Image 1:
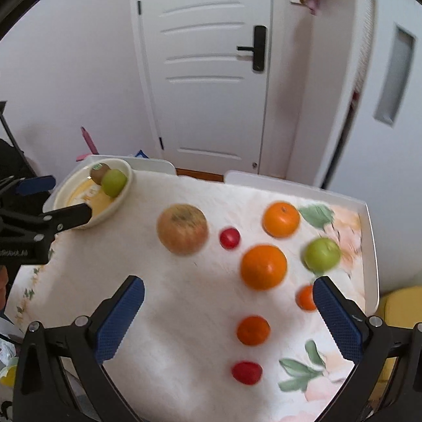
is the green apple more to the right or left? Right
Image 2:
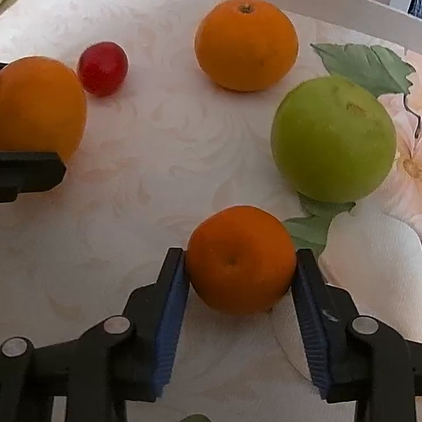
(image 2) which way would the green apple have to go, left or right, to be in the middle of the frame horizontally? Left
